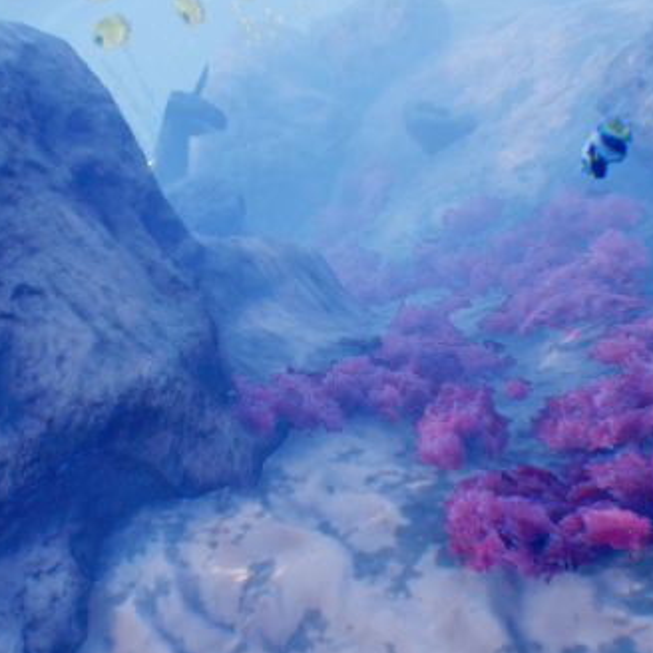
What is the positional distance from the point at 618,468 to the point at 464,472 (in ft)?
5.61

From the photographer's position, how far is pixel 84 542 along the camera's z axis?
6817mm

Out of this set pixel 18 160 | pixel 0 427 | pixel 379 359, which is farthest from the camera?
pixel 379 359

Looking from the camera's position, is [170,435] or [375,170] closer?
[170,435]

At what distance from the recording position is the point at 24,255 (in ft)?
22.4

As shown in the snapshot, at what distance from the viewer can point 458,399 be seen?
716 centimetres

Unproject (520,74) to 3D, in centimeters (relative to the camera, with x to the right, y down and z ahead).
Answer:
(552, -733, 1898)

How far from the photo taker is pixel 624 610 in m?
4.55

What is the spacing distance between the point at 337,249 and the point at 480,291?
731 cm

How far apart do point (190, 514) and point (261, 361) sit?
9.94 ft

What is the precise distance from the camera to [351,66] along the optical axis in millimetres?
25331

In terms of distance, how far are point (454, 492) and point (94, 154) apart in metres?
6.63

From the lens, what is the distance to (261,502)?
7001mm

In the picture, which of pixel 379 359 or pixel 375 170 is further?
pixel 375 170

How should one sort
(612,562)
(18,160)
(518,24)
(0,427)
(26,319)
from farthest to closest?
(518,24) > (18,160) > (26,319) > (0,427) > (612,562)

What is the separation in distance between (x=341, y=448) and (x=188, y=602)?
244 centimetres

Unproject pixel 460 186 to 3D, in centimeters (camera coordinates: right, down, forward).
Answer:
(361, -390, 1799)

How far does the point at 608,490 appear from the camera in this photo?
5.15 m

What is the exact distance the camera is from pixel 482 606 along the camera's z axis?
16.4 ft

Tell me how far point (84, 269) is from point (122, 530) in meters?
3.02

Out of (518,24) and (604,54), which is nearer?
(604,54)

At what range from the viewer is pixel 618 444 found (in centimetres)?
618

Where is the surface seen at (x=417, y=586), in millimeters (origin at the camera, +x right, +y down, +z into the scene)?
(709, 2121, 5374)
